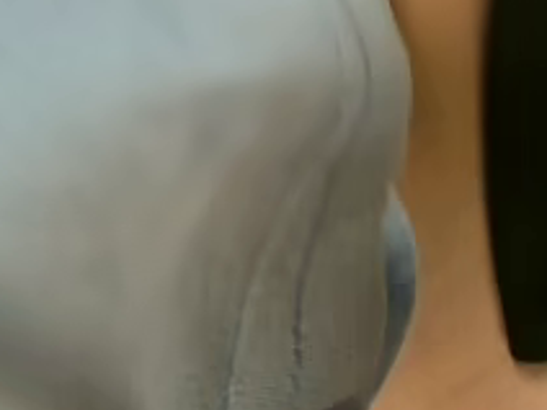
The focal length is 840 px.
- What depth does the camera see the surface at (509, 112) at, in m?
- 0.270 m.
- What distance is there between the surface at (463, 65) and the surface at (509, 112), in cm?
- 2.1 cm.
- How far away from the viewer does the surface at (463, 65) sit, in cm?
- 27.1 cm.
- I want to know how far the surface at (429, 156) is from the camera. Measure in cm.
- 28.0 cm.
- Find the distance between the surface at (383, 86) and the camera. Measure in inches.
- 10.7 in.
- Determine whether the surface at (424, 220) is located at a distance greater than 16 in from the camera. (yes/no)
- No.
